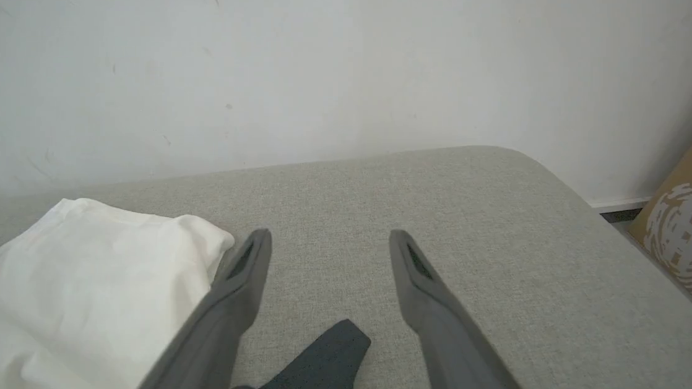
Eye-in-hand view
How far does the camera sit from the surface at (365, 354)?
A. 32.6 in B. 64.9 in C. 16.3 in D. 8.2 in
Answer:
D
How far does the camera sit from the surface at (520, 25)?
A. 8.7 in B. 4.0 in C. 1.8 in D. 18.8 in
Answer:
D
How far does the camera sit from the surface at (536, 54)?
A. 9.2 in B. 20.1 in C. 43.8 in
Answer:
B
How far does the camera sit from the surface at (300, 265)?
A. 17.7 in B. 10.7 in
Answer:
B
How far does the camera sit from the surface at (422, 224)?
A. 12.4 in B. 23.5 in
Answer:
A
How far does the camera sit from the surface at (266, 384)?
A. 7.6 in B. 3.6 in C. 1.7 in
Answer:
A
